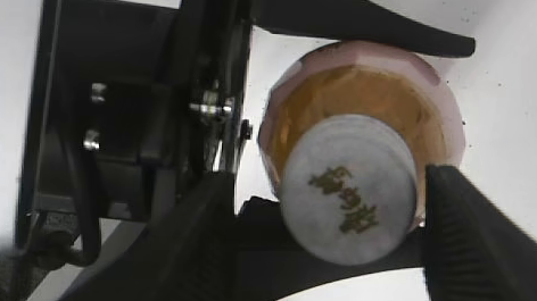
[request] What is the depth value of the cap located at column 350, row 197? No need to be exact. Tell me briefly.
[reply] About 109 mm.
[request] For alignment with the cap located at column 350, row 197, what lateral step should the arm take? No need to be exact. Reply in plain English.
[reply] 4 mm right to line up with the cap located at column 350, row 197.
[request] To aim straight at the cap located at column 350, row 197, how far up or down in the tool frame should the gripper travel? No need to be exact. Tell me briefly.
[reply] Looks like 10 mm up.
